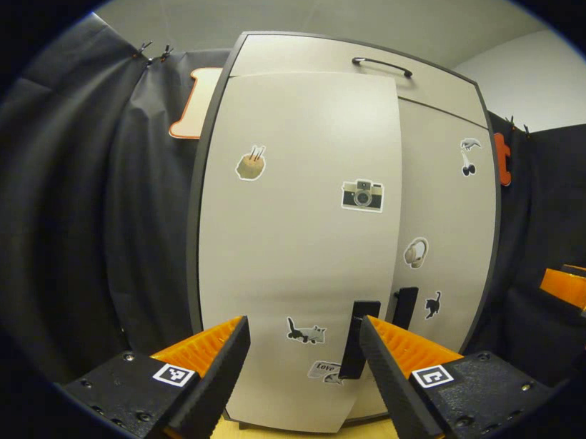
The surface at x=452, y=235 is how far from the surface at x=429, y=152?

152mm

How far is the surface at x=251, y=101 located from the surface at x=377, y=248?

260mm

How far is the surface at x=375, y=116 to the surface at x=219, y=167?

203mm

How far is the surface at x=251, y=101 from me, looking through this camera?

258mm

